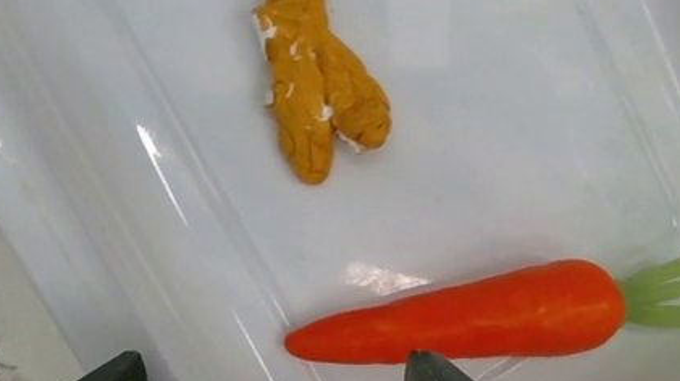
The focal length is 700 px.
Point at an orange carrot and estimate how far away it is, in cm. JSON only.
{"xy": [490, 314], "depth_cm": 28.9}
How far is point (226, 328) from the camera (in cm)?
29.5
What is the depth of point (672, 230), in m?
0.339
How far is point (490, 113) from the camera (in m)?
0.320
